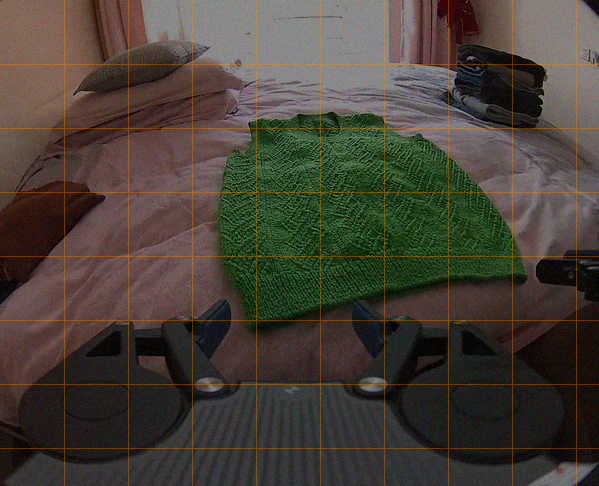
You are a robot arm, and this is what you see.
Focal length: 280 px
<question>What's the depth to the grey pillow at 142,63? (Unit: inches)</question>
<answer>26.4 inches</answer>
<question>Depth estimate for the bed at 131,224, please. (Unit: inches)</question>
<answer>14.5 inches</answer>
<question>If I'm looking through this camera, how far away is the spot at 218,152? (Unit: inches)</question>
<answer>22.6 inches</answer>
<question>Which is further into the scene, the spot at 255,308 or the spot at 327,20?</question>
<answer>the spot at 327,20</answer>
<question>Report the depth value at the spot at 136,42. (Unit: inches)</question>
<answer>54.0 inches</answer>
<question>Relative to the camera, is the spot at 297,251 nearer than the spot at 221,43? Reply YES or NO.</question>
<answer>YES</answer>
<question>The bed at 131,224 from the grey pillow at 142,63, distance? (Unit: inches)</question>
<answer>26.1 inches</answer>
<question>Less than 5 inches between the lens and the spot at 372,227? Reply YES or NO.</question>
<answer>NO</answer>
